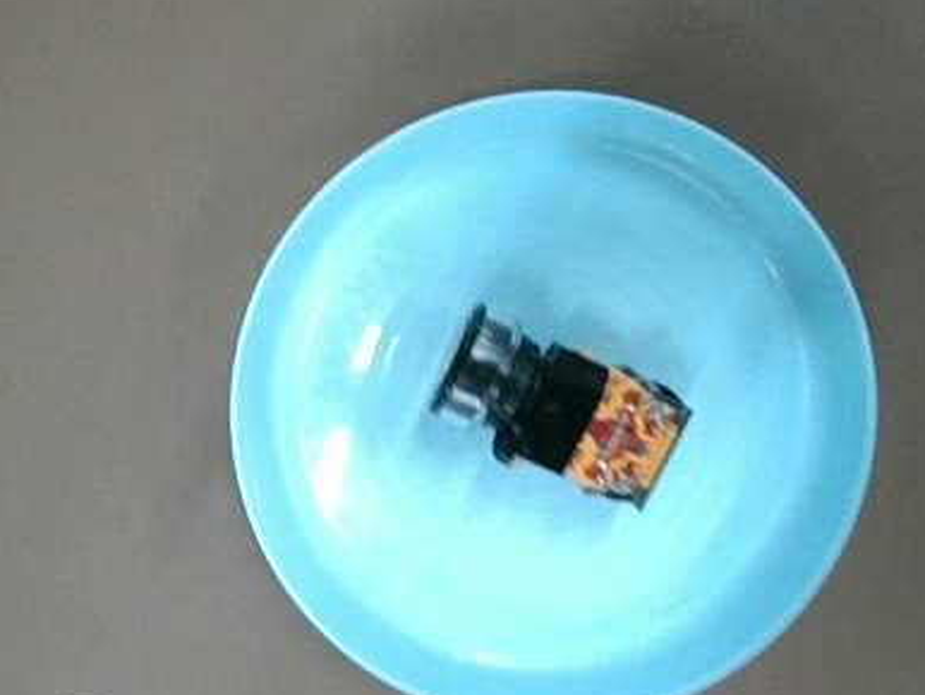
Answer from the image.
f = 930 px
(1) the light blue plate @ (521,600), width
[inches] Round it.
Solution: 7 in
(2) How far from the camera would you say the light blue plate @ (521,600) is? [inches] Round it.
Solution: 11 in
